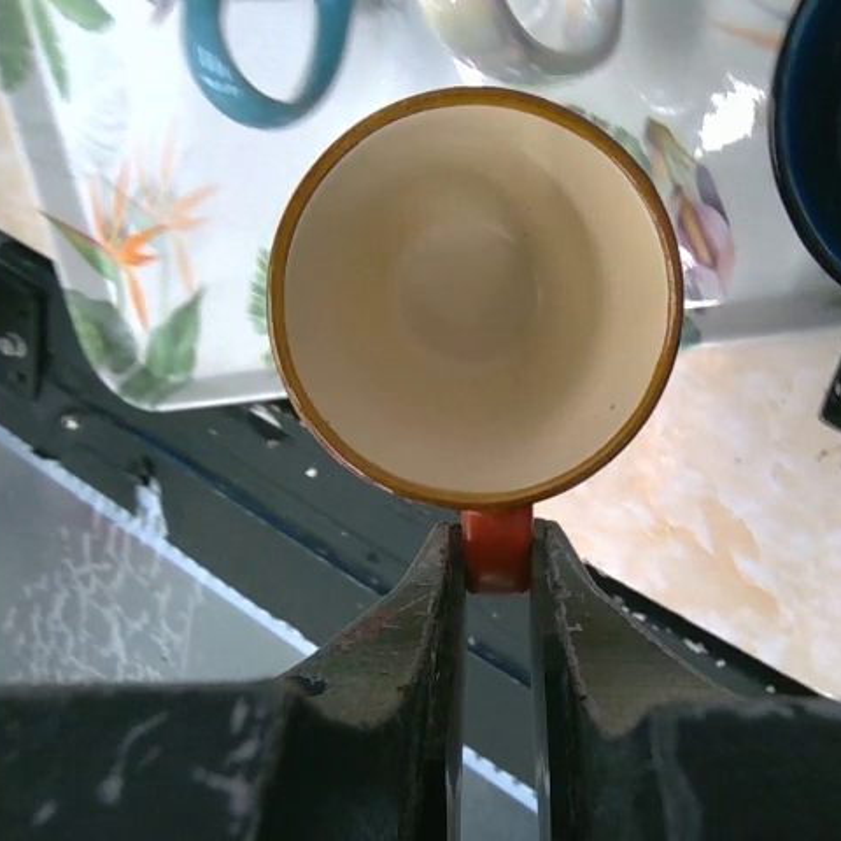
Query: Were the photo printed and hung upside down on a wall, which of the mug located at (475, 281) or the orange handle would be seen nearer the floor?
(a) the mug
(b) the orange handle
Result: a
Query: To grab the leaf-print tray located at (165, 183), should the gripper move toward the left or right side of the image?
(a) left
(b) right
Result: a
